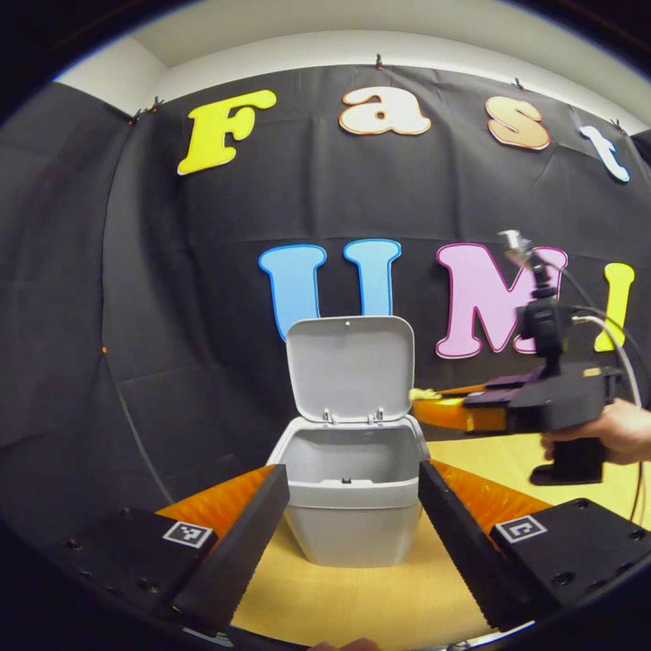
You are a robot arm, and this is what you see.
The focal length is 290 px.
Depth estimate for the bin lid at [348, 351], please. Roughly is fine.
44 centimeters
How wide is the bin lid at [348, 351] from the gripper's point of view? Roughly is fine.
20 centimeters
